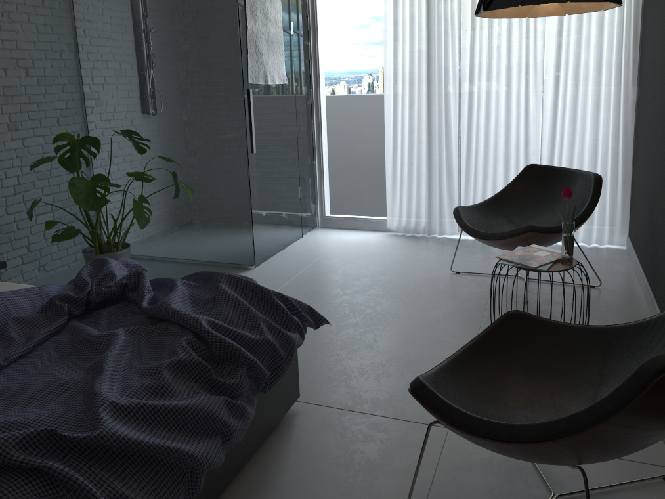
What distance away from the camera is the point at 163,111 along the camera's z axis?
13.5ft

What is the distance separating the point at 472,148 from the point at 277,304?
3.01m

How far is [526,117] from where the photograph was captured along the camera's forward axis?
4.27m

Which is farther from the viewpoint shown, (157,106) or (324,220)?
(324,220)

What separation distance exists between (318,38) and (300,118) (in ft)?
2.36

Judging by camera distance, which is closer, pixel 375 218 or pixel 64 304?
pixel 64 304

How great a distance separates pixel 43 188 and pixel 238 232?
55.8 inches

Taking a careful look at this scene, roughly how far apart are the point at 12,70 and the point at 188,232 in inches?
62.8

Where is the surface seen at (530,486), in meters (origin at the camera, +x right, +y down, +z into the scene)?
(0.64, 0.76, 1.95)

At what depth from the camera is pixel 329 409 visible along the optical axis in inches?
95.3

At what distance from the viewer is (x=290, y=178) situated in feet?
15.2

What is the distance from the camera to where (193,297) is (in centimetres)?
201

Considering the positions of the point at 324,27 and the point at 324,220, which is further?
the point at 324,220

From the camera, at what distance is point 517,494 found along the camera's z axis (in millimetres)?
1914

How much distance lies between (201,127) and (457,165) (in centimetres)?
202

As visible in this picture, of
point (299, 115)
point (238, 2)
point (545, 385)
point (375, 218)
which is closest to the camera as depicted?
point (545, 385)

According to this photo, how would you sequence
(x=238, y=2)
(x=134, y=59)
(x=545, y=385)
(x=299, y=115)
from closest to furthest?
(x=545, y=385), (x=238, y=2), (x=134, y=59), (x=299, y=115)

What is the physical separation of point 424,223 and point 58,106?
2.97 metres

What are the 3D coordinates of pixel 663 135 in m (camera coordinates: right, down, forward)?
(1.73, -0.60, 2.99)

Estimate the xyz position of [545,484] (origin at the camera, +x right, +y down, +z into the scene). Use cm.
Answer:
(69, 76, 196)

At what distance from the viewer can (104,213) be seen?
4574 millimetres

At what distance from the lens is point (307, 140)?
4907 mm

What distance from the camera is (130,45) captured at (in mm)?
4061
